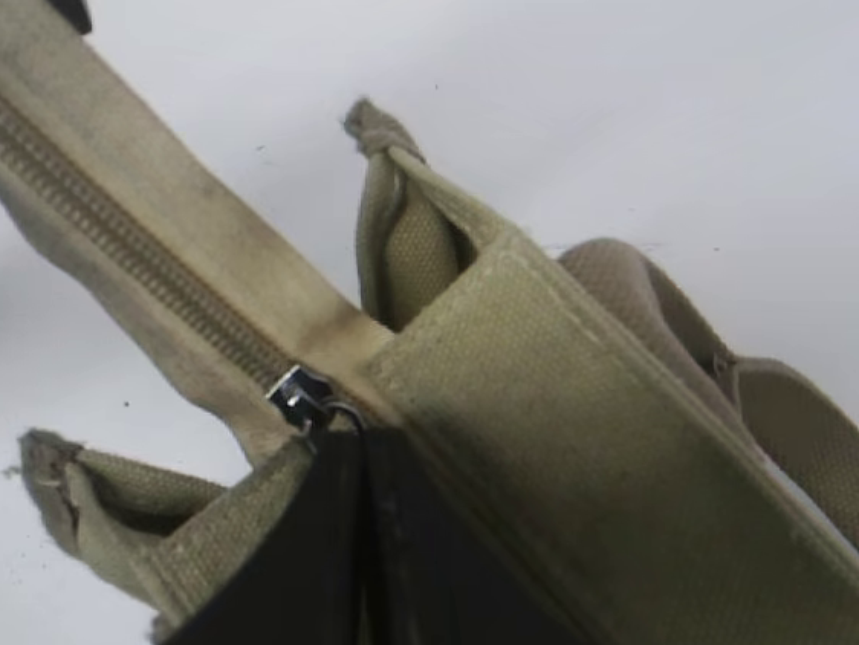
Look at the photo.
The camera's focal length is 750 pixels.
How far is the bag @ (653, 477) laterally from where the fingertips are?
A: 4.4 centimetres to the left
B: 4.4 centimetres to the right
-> B: 4.4 centimetres to the right
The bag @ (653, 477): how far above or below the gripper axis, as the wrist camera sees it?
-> 0.6 centimetres up
